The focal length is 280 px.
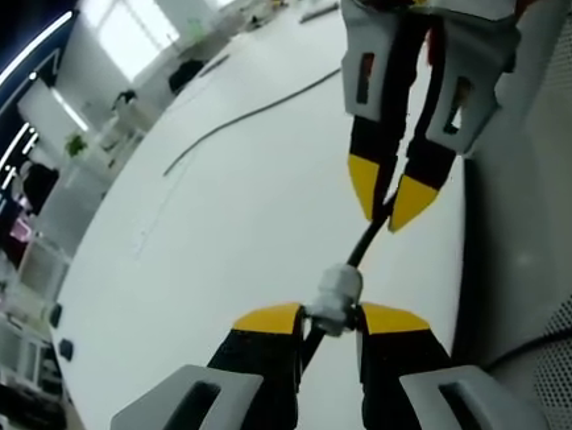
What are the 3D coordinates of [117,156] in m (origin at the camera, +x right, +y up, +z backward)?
(-1.818, 0.548, -2.547)

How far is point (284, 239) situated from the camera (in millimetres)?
343

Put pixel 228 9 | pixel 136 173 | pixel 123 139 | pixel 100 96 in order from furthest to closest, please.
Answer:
1. pixel 100 96
2. pixel 123 139
3. pixel 228 9
4. pixel 136 173

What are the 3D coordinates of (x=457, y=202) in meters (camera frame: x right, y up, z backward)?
(0.169, 0.009, -0.239)

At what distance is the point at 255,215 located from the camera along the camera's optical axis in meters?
0.397

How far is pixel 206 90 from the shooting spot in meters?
0.957

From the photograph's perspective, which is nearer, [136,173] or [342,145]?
[342,145]

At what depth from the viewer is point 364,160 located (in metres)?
0.146

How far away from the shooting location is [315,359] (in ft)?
0.788

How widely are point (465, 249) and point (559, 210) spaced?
106mm

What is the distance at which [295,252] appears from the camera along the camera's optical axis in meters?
0.322

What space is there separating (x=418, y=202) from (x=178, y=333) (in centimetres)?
36.2

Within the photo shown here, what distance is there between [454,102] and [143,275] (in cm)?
55.0

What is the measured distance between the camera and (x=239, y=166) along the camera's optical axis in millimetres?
493

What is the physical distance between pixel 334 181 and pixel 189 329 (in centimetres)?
28.2

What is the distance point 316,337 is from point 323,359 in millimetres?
148

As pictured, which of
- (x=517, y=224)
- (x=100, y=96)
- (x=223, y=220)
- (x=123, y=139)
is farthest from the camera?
(x=100, y=96)

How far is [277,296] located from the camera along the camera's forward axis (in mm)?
302

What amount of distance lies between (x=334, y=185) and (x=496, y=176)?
0.639 ft

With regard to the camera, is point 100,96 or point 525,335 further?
point 100,96

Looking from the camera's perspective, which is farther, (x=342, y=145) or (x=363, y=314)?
(x=342, y=145)

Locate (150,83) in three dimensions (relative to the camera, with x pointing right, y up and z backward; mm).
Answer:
(-907, 798, -1510)

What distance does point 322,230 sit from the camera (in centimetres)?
31.8
